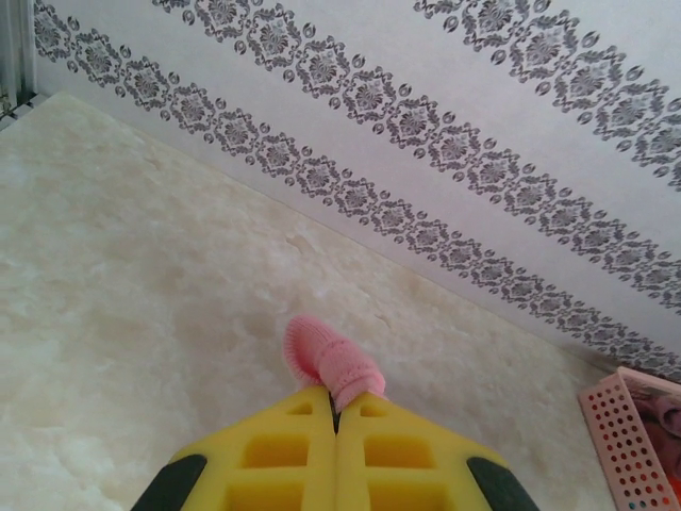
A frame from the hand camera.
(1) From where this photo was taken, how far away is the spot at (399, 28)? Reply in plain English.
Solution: Along the camera's viewing axis, the spot at (399, 28) is 16.4 in out.
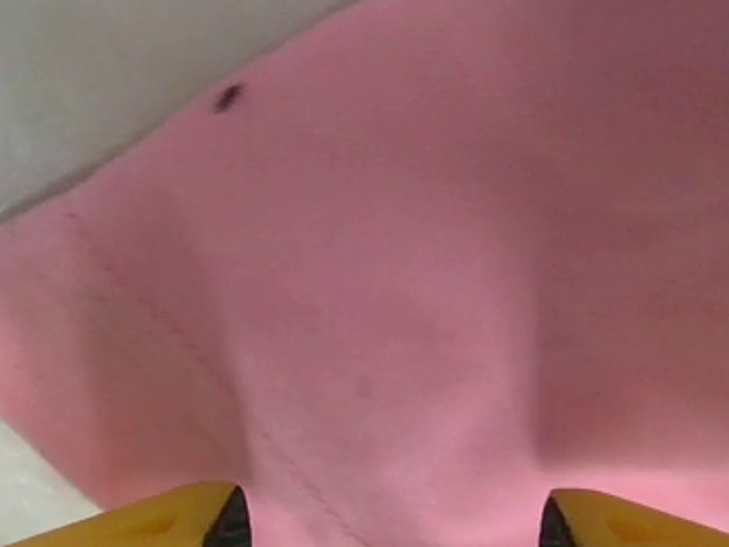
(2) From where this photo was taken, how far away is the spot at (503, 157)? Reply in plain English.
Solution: Along the camera's viewing axis, the spot at (503, 157) is 3.5 in out.
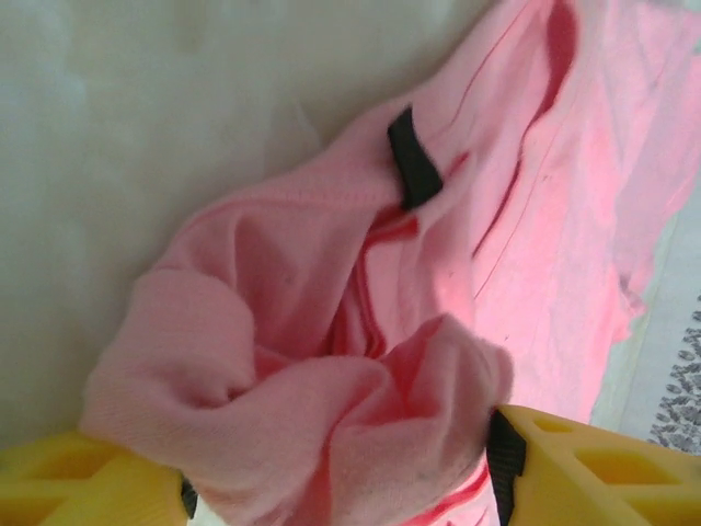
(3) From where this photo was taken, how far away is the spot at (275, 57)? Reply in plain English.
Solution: Along the camera's viewing axis, the spot at (275, 57) is 3.4 in out.
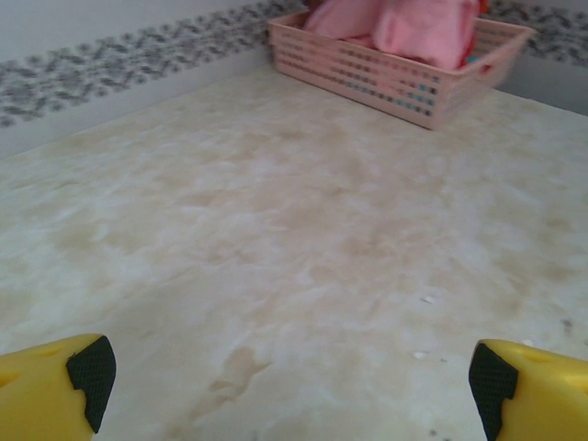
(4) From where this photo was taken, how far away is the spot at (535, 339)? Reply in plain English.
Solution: Along the camera's viewing axis, the spot at (535, 339) is 10.3 in out.
